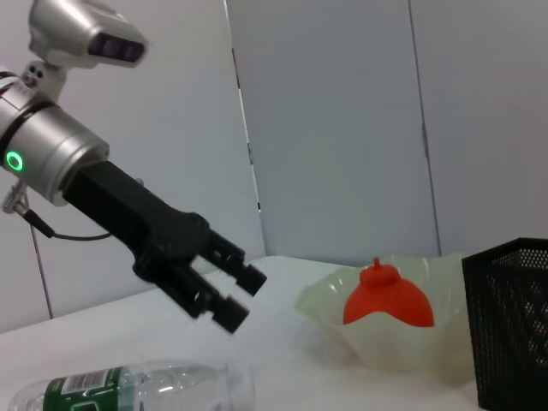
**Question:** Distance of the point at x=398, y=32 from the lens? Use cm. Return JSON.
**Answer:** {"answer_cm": 68.8}

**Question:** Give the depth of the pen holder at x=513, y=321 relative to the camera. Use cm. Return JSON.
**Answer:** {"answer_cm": 33.8}

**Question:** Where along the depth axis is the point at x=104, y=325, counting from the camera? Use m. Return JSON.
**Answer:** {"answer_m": 0.730}

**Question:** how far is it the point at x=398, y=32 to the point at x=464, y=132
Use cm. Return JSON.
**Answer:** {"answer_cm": 16.2}

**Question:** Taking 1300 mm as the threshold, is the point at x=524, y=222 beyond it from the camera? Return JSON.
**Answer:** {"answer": false}

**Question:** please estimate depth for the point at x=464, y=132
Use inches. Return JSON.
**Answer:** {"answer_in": 25.3}

